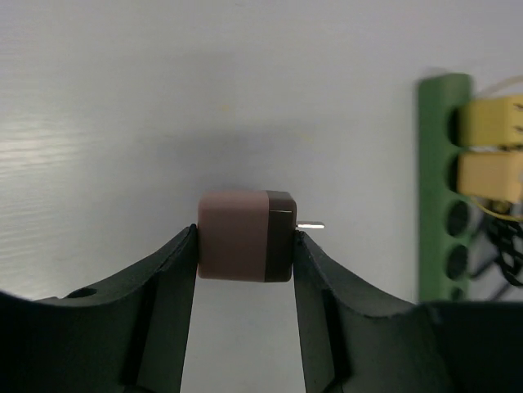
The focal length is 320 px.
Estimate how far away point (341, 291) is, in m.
0.08
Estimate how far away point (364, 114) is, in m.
0.29
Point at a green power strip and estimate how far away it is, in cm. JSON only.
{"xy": [445, 233], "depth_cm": 30.9}
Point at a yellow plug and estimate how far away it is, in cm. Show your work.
Location: (491, 122)
Edge pixels: (490, 99), (490, 145)
Size in the image = 145 − 99 = 46 px
Physical size ≈ 3.8 cm
Depth = focal length × physical size / size in the image = 320 × 3.8 / 46 = 26.4 cm
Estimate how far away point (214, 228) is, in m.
0.14
